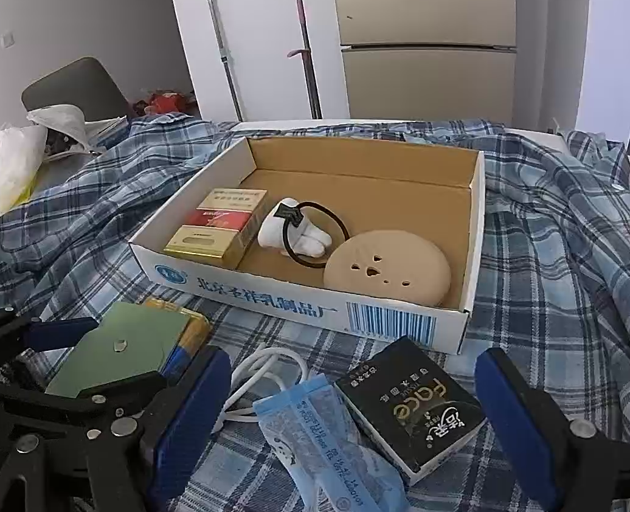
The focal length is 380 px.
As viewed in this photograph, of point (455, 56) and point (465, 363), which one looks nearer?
point (465, 363)

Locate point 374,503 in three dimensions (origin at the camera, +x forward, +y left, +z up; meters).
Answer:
(0.127, -0.022, -0.101)

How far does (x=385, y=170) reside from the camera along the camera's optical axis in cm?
34.1

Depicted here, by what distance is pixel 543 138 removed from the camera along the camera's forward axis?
38.9 centimetres

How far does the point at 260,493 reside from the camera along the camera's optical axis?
159mm

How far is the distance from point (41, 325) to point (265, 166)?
10.88 inches

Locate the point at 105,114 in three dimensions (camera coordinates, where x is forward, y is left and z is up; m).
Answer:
(0.938, 0.638, 0.416)

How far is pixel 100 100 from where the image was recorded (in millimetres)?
920

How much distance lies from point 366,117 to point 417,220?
0.944 metres

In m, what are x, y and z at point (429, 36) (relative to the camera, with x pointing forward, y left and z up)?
(0.905, -0.317, 0.635)

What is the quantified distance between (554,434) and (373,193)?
28.7 cm

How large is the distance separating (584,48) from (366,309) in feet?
4.070

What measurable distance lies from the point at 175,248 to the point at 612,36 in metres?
1.309

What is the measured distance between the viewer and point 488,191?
316 millimetres

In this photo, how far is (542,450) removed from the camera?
6.1cm

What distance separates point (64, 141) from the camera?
483 mm

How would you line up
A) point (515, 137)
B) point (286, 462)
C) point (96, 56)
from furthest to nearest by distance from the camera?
point (96, 56), point (515, 137), point (286, 462)

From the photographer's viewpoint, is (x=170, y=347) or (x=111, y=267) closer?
(x=170, y=347)

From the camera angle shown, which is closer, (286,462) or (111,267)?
(286,462)

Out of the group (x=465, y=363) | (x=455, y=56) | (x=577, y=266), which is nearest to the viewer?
(x=465, y=363)

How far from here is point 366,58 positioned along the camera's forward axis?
1005 mm

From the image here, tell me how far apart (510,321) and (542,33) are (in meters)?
1.584

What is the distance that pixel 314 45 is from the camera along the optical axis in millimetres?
1484
